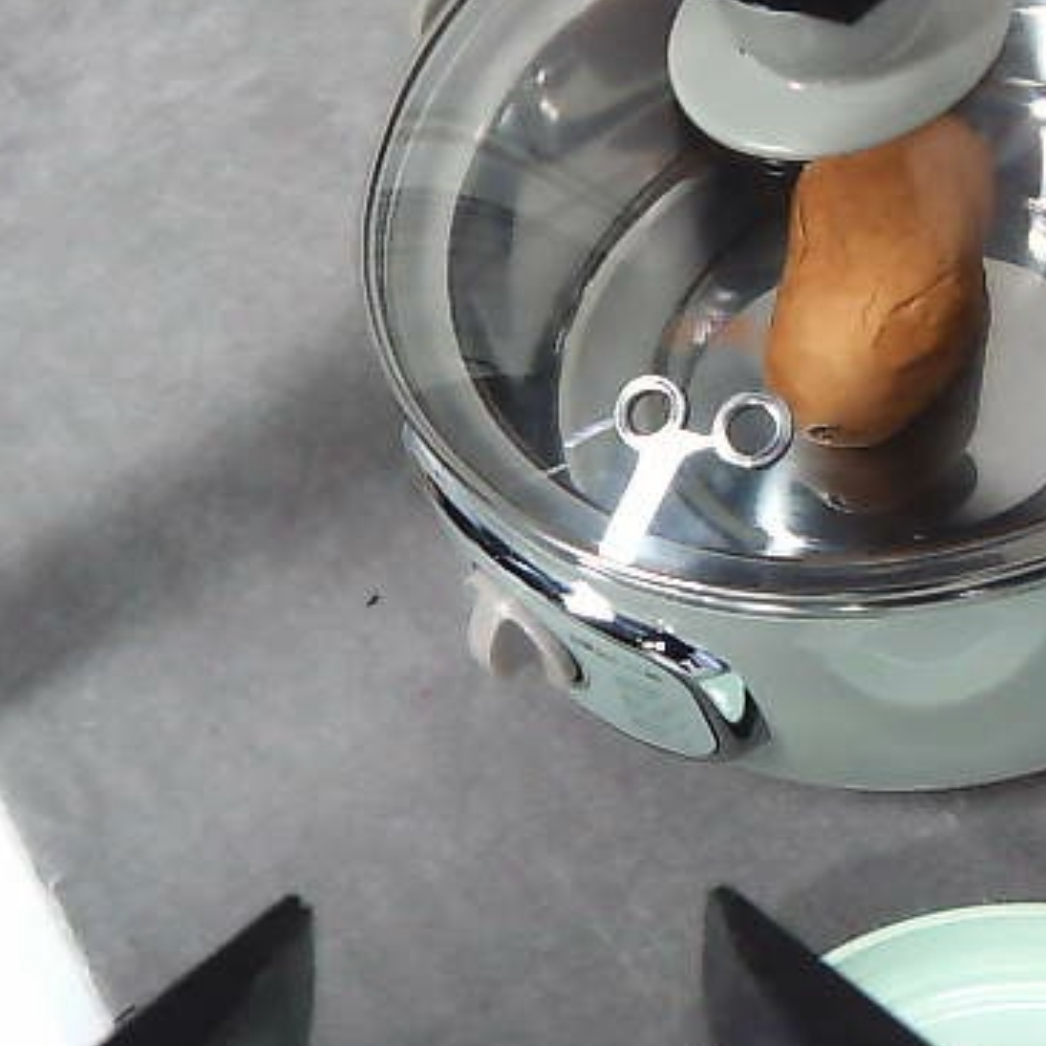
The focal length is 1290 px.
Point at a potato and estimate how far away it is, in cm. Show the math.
Position in the image: (884, 293)
Edges: (785, 261), (985, 297)
Apparent size = sqrt((985 - 785)^2 + (297 - 261)^2) = 203 px
Actual size: about 5.2 cm
Depth = focal length * actual size / apparent size = 1290 * 5.2 / 203 = 33.0 cm
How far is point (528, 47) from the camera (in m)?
0.360
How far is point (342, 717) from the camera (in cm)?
44.2
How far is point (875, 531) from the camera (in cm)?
37.9
